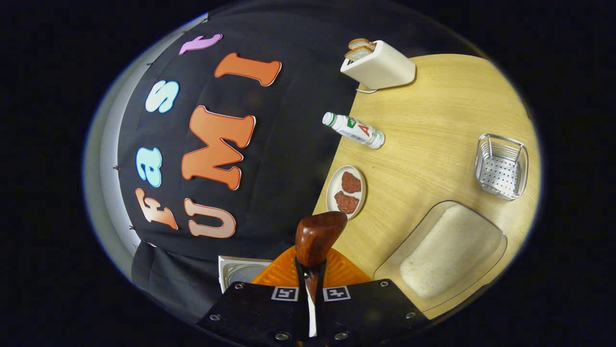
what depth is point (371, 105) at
480 mm
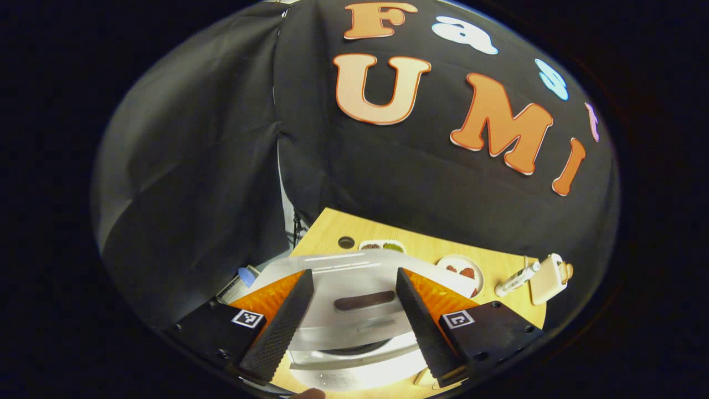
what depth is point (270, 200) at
780 mm
